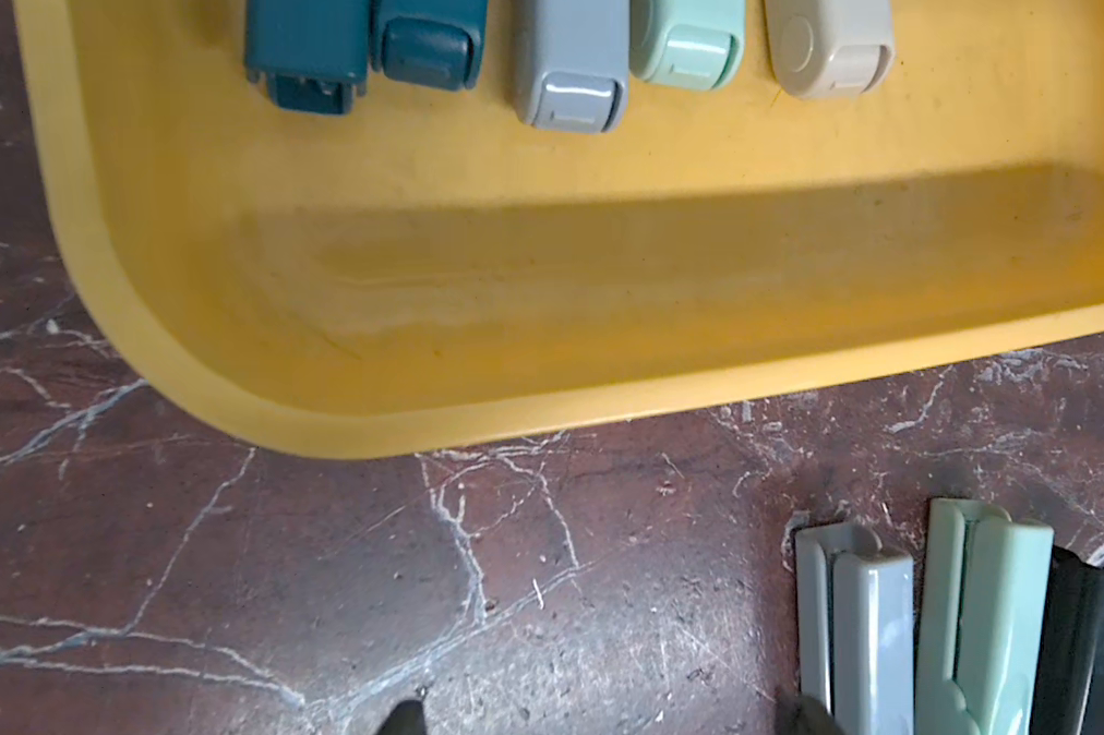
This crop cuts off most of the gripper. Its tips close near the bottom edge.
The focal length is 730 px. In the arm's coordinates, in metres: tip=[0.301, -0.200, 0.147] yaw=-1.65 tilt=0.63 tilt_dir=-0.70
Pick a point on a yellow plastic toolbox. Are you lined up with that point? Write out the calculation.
Yellow plastic toolbox: at (421, 273)
Where the gripper would land if it went straight down: (432, 509)
Offset right in the image ≈ -0.004 m
Offset up in the image ≈ 0.065 m
Image right, in the arm's axes = (cos(yaw), sin(yaw)) = (cos(-1.65), sin(-1.65)) = (-0.079, -0.997)
Image up, in the arm's axes = (-sin(yaw), cos(yaw)) = (0.997, -0.079)
Move = offset right × image right + offset up × image up = -0.004 × (-0.079, -0.997) + 0.065 × (0.997, -0.079) = (0.065, -0.001) m
New position = tip + move = (0.301, -0.200) + (0.065, -0.001) = (0.366, -0.201) m
Distance to move = √(0.065² + (-0.001)²) = 0.065 m
Lined up (within 0.02 m)? 0.065 ≥ 0.02, so no
